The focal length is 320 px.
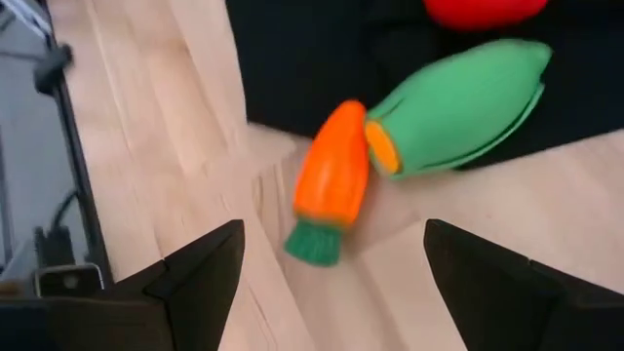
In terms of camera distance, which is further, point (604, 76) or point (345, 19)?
point (345, 19)

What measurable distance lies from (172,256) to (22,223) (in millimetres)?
365

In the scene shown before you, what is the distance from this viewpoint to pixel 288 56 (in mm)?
221

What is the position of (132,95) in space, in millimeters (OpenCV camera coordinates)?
(-163, -77, 289)

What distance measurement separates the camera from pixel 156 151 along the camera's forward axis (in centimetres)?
26.6

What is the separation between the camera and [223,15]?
259mm

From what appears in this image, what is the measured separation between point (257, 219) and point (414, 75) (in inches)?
5.25

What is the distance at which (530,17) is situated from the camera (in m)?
0.150

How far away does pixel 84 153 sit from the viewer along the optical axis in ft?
1.000

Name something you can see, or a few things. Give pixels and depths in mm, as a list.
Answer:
- orange carrot (331,177): 163 mm

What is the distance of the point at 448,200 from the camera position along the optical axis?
0.564 feet

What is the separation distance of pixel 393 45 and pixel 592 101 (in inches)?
4.03

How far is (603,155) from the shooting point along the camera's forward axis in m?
0.149

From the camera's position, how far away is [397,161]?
0.140m

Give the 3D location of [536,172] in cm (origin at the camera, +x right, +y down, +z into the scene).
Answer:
(11.5, -0.3, 15.8)

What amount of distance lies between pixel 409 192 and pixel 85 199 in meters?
0.290

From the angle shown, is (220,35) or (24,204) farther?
(24,204)

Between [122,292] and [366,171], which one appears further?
[366,171]
